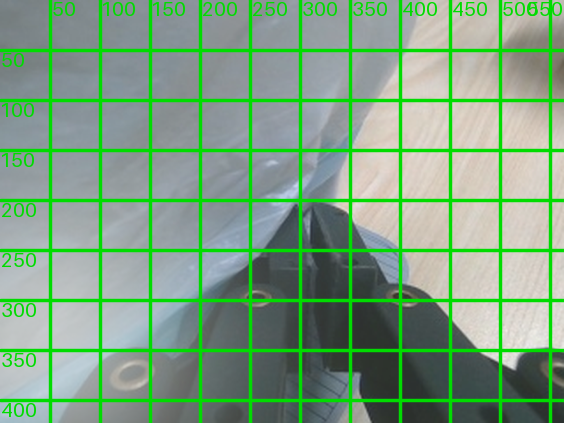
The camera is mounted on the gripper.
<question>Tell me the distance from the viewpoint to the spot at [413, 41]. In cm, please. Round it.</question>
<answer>26</answer>
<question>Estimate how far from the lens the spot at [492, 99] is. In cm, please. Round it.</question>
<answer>21</answer>
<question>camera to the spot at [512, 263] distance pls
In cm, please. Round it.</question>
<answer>14</answer>
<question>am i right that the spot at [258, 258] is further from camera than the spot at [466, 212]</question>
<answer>No</answer>
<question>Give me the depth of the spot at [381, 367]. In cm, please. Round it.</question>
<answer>6</answer>
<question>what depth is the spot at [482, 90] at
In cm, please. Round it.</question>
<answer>22</answer>
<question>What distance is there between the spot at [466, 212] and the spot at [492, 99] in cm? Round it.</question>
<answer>9</answer>
